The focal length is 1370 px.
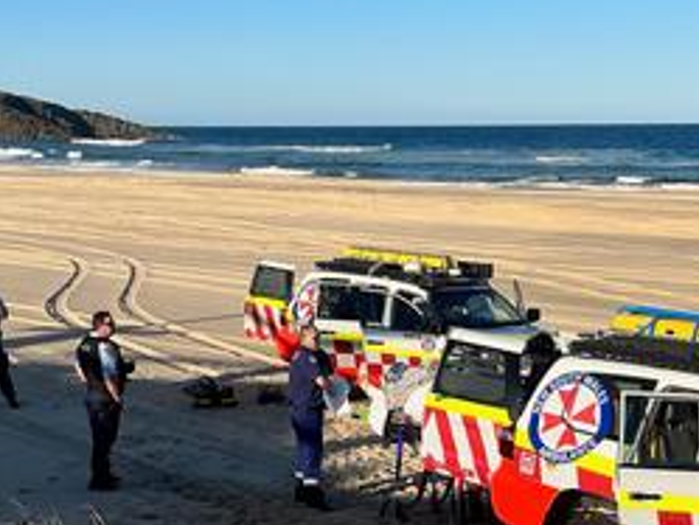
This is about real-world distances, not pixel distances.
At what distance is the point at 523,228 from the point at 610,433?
97.4 ft

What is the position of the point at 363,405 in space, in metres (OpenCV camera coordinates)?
(0.15, 1.54, 14.65)

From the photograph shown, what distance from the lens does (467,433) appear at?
11.2m

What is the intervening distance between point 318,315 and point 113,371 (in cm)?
415

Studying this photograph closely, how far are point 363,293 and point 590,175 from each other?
58.4m

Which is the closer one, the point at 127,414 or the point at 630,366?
the point at 630,366

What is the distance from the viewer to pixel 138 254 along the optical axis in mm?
32178

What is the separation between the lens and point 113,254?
32093mm

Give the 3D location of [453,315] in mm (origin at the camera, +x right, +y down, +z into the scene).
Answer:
(1152, 594, 15124)

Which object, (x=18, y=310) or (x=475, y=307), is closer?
(x=475, y=307)

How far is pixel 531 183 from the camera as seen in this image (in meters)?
63.9

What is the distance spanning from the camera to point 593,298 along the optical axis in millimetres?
24626

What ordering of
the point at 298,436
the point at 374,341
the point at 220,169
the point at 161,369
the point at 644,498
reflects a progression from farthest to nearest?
1. the point at 220,169
2. the point at 161,369
3. the point at 374,341
4. the point at 298,436
5. the point at 644,498

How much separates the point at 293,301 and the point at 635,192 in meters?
43.1

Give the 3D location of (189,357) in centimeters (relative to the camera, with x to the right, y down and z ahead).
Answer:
(-222, 133, 1898)

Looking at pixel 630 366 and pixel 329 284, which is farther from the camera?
pixel 329 284

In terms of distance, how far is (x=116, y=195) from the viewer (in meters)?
51.6

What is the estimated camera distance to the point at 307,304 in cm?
1601

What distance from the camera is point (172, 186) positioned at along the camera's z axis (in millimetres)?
56523

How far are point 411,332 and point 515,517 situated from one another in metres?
5.11

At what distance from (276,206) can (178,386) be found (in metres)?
29.1

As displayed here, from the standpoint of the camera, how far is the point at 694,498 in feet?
29.1

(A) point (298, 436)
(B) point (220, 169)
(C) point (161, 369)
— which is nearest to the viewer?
(A) point (298, 436)
